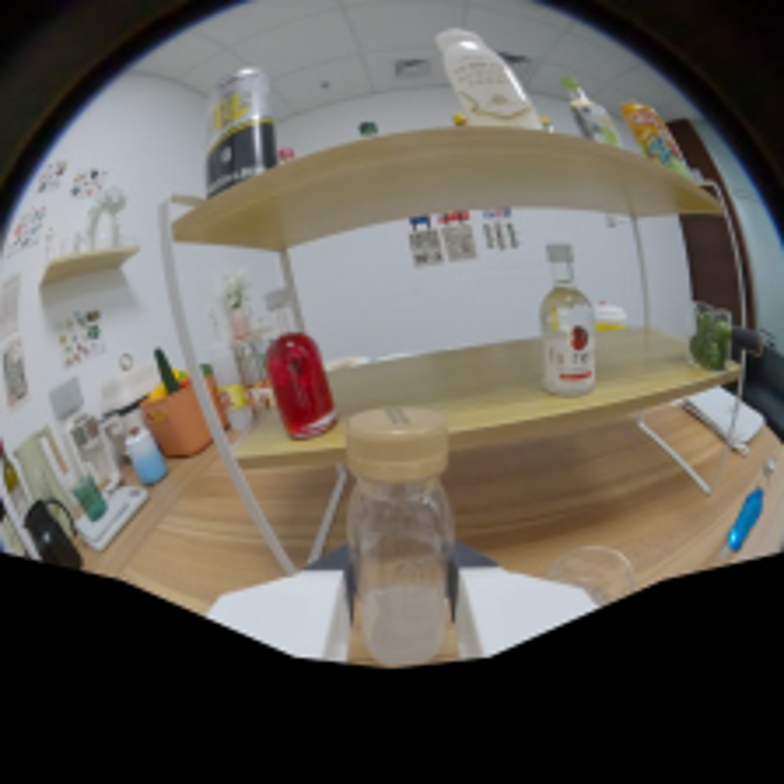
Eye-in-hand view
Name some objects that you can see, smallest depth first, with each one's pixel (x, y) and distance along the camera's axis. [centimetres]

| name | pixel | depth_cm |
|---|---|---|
| clear glass cup | [603, 572] | 14.0 |
| clear glass liquor bottle | [565, 316] | 16.0 |
| red bottle | [295, 369] | 18.4 |
| wooden two-tier shelf | [484, 393] | 21.3 |
| orange basket | [176, 421] | 54.4 |
| white bottle | [236, 404] | 65.6 |

